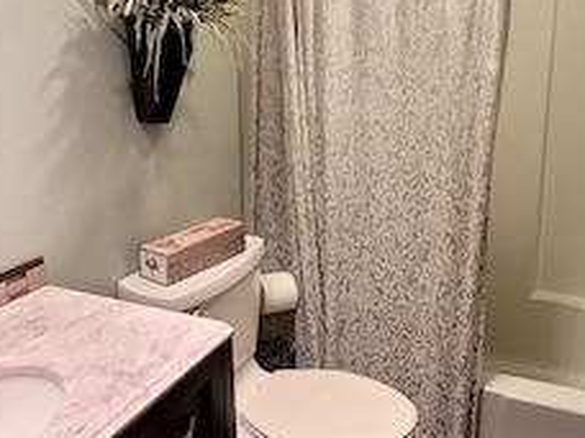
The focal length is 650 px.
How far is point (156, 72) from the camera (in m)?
1.60
